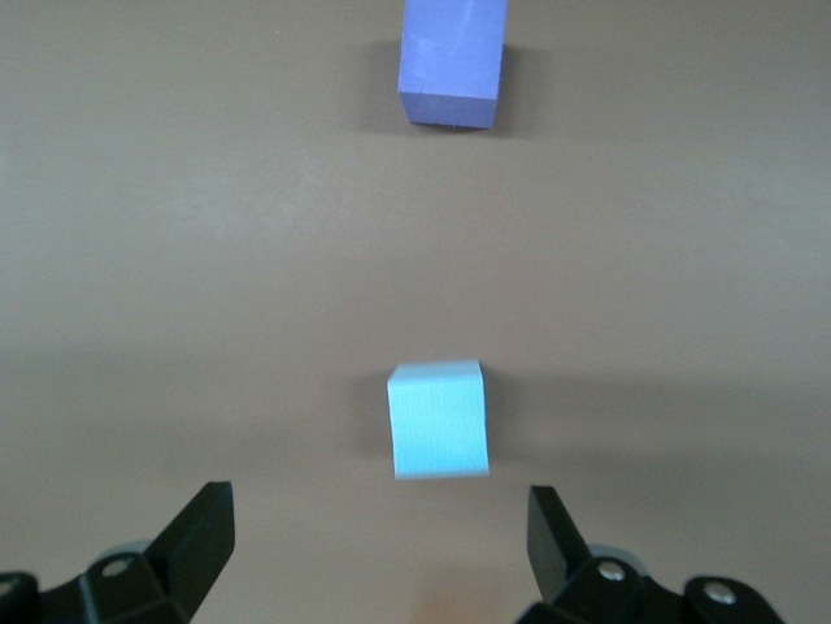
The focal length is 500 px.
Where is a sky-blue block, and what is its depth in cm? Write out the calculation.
Location: (436, 397)
Endpoints: (391, 423), (484, 417)
Size in the image = √((484 − 391)² + (423 − 417)²) = 93 px
Real size ≈ 5.7 cm
Depth = focal length × real size / size in the image = 500 × 5.7 / 93 = 30.6 cm
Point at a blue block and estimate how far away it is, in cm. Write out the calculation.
Location: (455, 38)
Endpoints: (401, 56), (500, 65)
Size in the image = √((500 − 401)² + (65 − 56)²) = 99 px
Real size ≈ 5.8 cm
Depth = focal length × real size / size in the image = 500 × 5.8 / 99 = 29.3 cm
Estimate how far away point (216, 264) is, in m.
0.376
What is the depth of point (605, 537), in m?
0.371
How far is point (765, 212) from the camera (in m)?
0.343
